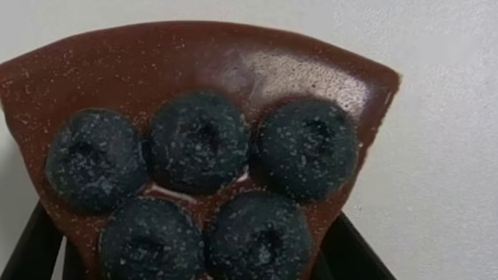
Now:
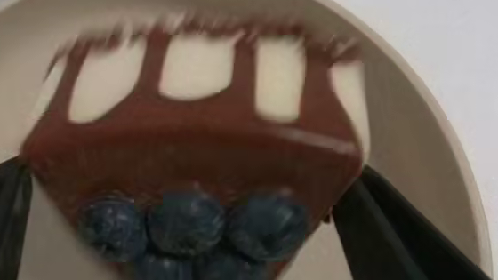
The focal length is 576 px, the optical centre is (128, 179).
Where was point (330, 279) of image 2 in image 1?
out of view
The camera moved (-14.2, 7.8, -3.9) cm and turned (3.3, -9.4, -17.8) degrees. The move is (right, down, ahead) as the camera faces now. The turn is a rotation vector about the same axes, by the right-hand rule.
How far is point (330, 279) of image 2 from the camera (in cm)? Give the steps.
Match in image 1: out of view, so can't triangulate
Depth ~ 19.6 cm
